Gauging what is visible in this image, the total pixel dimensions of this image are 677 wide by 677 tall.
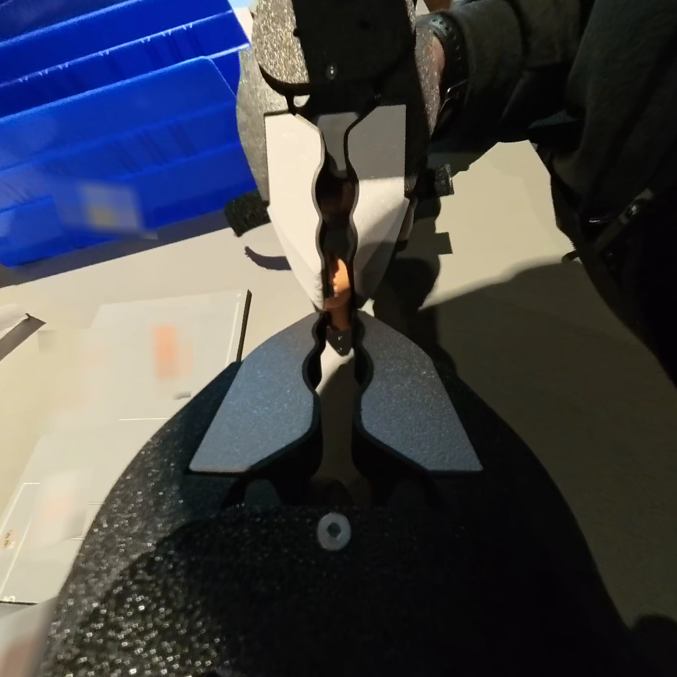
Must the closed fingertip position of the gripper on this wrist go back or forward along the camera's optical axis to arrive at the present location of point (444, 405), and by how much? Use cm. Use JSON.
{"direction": "back", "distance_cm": 6.4}

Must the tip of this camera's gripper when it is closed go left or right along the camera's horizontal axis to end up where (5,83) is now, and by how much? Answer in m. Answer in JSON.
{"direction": "left", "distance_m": 0.350}

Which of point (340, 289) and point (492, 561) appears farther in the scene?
point (340, 289)

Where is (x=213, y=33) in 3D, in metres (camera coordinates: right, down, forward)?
(-0.131, -0.319, 0.298)

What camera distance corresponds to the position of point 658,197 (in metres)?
0.14

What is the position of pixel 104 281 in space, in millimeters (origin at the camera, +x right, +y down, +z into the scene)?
(-204, -50, 248)

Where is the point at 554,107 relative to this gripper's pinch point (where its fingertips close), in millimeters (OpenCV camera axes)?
(177, -178, 89)

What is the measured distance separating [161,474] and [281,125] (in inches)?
5.82

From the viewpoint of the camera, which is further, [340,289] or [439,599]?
[340,289]

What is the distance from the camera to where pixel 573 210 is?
0.669 ft

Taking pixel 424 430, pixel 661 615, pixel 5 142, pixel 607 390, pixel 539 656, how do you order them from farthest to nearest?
pixel 5 142
pixel 607 390
pixel 661 615
pixel 424 430
pixel 539 656

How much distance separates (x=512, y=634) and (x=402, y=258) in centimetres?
19.8

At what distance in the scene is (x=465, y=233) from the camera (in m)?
0.21

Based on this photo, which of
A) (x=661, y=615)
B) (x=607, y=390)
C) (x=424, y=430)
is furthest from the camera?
(x=607, y=390)

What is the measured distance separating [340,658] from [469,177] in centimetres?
28.7

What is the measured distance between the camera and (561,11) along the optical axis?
0.648 feet

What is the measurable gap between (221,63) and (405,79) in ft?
1.03

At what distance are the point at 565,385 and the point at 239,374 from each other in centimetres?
16.4

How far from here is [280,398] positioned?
8.0 centimetres

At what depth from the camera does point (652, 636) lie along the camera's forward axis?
0.347ft

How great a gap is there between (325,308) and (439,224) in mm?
139

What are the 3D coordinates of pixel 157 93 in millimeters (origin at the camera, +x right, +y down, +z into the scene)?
(-115, -155, 181)

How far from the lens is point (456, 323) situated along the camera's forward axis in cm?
17.7

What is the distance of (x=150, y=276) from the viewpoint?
0.791 feet

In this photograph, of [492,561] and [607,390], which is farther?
[607,390]

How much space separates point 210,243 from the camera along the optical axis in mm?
249

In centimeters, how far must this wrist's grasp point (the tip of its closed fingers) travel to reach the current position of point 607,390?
14.4
